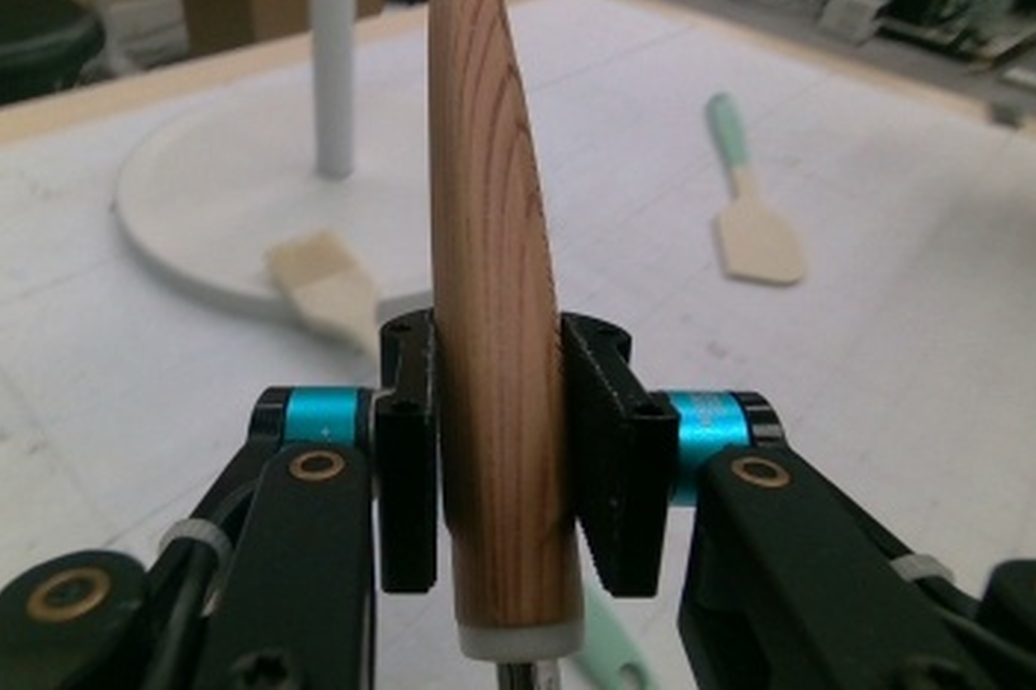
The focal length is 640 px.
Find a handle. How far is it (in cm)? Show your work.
Pixel: (491, 278)
Opposite edges: (438, 339), (559, 329)
Apparent span = √((559 - 438)² + (339 - 329)²) = 121 px
True span ≈ 1.6 cm
Distance = focal length × true span / apparent span = 640 × 1.6 / 121 = 8.5 cm
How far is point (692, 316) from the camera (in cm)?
27.9
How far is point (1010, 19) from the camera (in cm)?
265.8
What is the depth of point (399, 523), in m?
0.073
